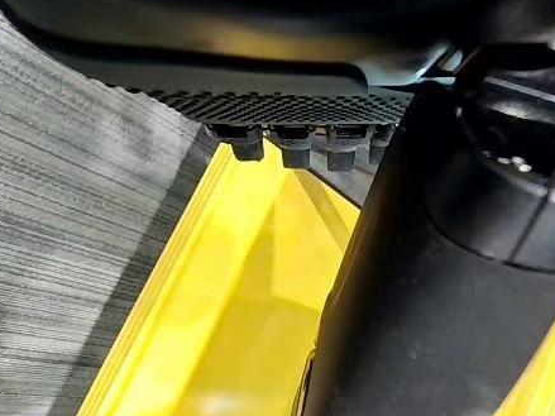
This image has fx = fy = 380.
lens-to-point (97, 286) distance (centimeters): 61.8
which nearer point (354, 381) or point (85, 113): point (354, 381)
greater camera distance (point (501, 355), point (245, 309)): point (245, 309)
lens-to-point (201, 120) distance (centimeters): 11.2
